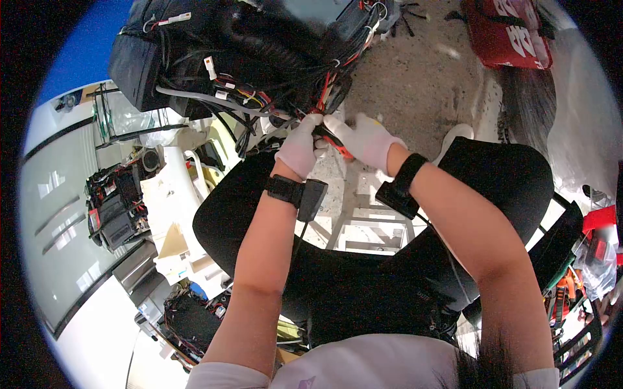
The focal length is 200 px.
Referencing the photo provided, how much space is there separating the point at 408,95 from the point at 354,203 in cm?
45.4

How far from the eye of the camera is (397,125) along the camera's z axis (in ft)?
2.06

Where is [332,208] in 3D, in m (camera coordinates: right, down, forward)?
(0.026, 0.016, 0.824)

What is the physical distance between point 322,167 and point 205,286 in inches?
24.03

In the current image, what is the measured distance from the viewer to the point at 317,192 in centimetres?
32.1

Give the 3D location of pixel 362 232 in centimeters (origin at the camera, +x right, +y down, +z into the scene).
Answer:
(15.5, 11.6, 83.2)

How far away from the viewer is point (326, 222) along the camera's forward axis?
85.5cm

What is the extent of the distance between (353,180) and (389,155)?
498 mm

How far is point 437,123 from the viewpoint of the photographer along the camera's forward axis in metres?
0.57

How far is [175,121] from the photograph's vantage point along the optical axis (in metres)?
0.74

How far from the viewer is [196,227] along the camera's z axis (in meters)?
0.33

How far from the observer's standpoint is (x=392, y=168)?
24.7 centimetres

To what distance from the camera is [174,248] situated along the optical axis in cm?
89.2

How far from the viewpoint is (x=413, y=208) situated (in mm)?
277

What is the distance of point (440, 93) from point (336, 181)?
0.51m

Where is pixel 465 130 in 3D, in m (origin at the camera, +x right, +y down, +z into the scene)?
(0.470, -0.251, 0.523)
